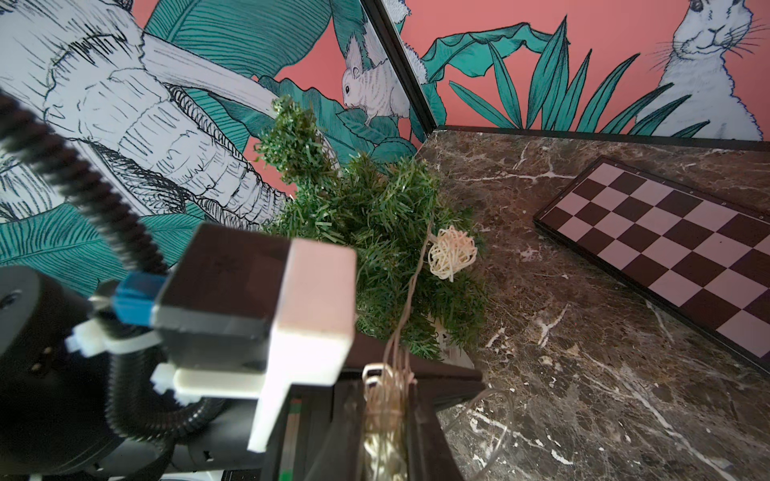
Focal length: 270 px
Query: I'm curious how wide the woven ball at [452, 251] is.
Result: 37 mm.
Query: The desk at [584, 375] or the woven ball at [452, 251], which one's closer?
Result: The woven ball.
